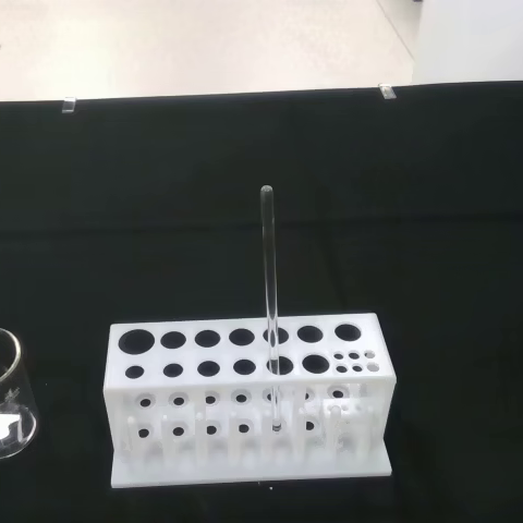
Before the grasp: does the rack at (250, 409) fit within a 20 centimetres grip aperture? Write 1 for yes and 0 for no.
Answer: 1
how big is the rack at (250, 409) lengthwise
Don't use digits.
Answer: twenty-three centimetres
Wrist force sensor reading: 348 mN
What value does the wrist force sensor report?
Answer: The wrist force sensor reports 348 mN.
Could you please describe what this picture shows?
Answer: A white rack with round holes stands on a black-covered table with a thin clear rod upright in it, and part of a clear glass vessel is visible at the left edge.
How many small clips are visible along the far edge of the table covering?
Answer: Two clips
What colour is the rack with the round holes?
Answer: White
